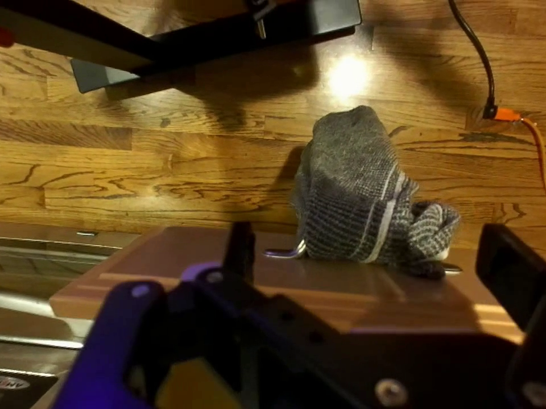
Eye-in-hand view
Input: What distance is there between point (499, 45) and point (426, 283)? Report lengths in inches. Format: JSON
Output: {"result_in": 39.0}
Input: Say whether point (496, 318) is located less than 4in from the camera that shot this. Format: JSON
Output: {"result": false}
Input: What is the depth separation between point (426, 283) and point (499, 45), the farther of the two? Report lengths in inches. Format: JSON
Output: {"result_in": 29.9}
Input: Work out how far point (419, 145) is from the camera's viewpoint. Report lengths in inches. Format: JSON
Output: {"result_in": 41.5}
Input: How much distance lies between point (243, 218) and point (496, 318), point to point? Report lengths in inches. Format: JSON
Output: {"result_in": 36.5}
